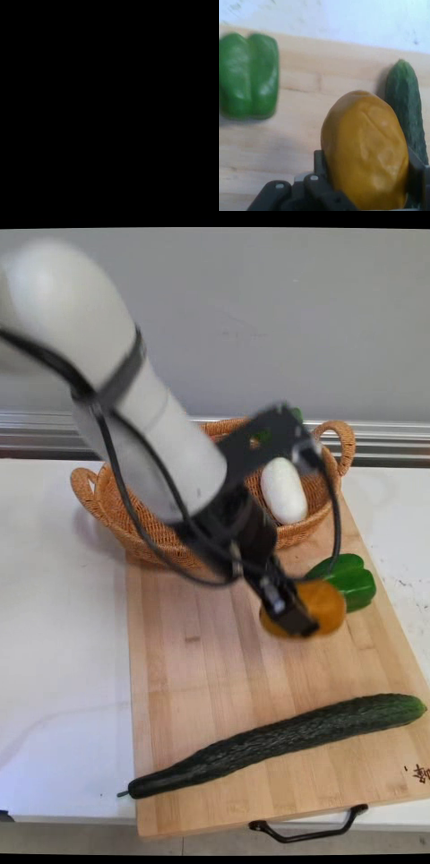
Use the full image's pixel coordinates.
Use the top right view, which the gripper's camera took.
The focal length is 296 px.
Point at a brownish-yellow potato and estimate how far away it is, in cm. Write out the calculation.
Position in the image: (365, 148)
Edges: (324, 151), (407, 149)
Size in pixels = sqrt((407 - 324)^2 + (151 - 149)^2) = 83 px
Actual size: about 4.5 cm
Distance from the camera = focal length * actual size / size in pixels = 296 * 4.5 / 83 = 16.0 cm
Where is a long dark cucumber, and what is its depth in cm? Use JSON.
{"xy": [406, 109], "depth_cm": 31.7}
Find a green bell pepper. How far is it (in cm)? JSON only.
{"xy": [248, 75], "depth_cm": 28.3}
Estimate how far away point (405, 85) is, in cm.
32.5
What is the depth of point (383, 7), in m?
0.391
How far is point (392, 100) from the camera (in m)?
0.327
